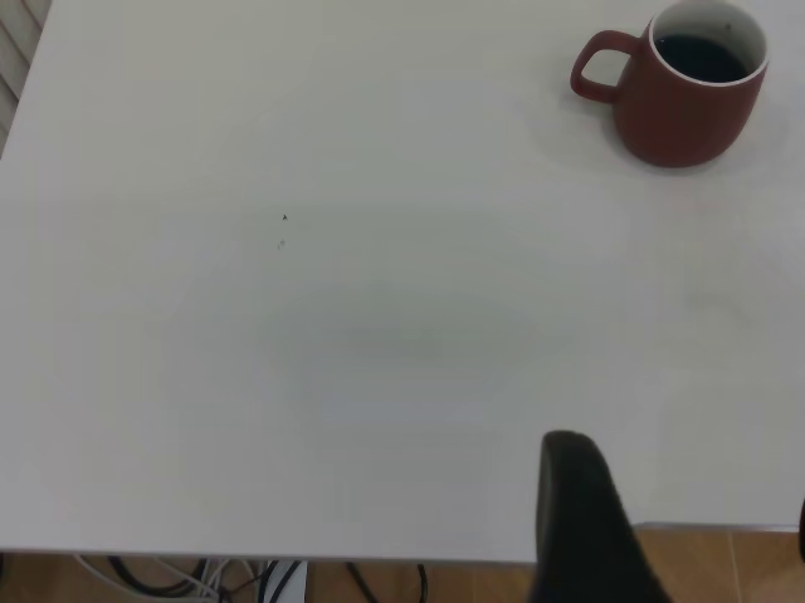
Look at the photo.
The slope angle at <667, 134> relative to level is 87°.
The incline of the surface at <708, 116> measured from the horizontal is 87°.
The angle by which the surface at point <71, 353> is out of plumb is 90°.
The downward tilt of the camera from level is 65°.
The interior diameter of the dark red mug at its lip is 70 mm.
